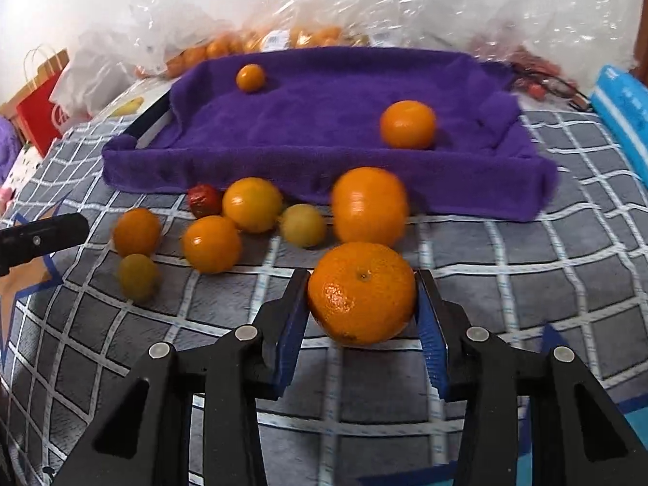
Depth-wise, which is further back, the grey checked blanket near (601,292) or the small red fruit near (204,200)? the small red fruit
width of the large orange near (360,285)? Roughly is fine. 4 cm
